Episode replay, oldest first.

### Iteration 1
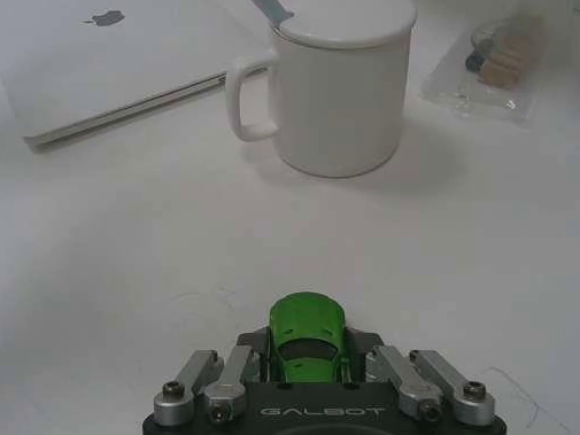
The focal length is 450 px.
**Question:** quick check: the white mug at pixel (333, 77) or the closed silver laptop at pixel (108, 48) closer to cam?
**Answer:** white mug

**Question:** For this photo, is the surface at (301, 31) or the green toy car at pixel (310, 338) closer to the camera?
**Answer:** green toy car at pixel (310, 338)

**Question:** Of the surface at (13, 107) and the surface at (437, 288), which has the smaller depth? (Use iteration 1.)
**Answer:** surface at (437, 288)

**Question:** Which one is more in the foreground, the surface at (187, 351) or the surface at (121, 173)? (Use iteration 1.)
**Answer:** surface at (187, 351)


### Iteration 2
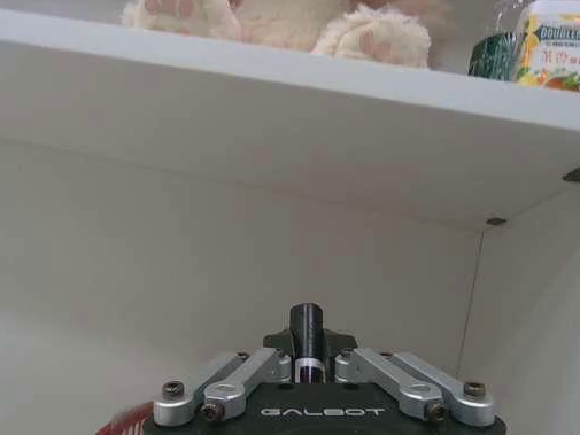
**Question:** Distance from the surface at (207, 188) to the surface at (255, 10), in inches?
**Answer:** 7.2


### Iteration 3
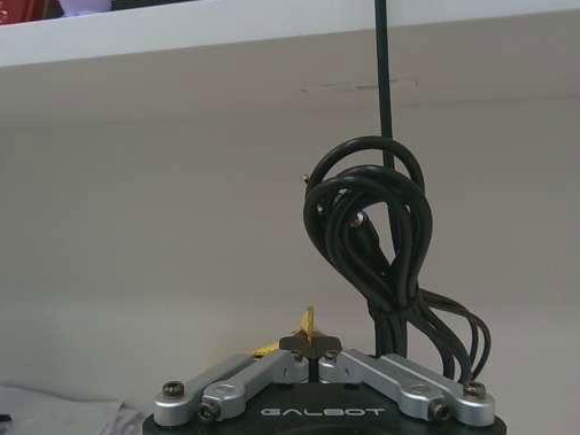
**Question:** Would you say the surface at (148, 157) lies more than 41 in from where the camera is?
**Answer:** No.

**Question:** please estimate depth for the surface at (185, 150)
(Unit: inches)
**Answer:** 18.5

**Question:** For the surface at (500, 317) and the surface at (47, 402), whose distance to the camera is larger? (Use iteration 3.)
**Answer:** surface at (47, 402)

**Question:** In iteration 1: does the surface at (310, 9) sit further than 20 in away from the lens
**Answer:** No.


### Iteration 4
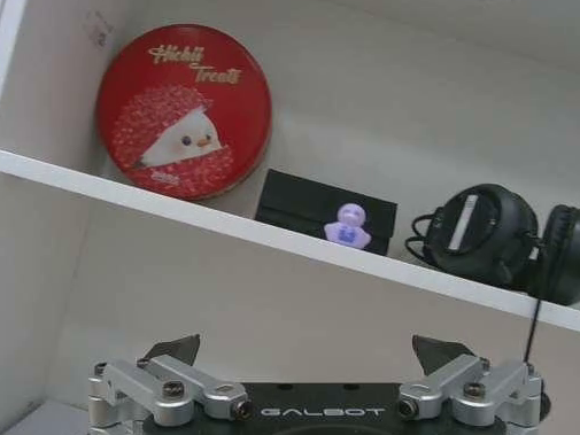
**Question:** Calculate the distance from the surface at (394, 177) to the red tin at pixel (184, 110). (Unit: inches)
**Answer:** 11.7

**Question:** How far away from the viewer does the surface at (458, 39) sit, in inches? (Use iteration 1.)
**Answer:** 15.9

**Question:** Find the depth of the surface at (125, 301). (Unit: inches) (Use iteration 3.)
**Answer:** 19.8

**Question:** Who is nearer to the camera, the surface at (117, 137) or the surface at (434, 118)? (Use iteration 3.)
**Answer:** surface at (434, 118)

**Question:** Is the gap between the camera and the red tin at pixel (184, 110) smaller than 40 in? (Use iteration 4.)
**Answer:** Yes.

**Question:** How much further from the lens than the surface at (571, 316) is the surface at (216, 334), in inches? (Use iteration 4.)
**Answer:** 9.3

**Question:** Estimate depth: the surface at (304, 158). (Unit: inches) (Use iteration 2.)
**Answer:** 12.9

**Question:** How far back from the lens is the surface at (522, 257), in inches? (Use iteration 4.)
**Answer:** 16.2

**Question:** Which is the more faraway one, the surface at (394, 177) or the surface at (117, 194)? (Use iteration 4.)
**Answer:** surface at (394, 177)

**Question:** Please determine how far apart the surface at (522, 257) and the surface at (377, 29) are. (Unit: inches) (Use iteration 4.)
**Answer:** 15.2

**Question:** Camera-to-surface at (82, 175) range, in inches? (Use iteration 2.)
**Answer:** 19.2

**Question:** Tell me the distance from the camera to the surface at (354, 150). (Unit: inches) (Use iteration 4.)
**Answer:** 25.0

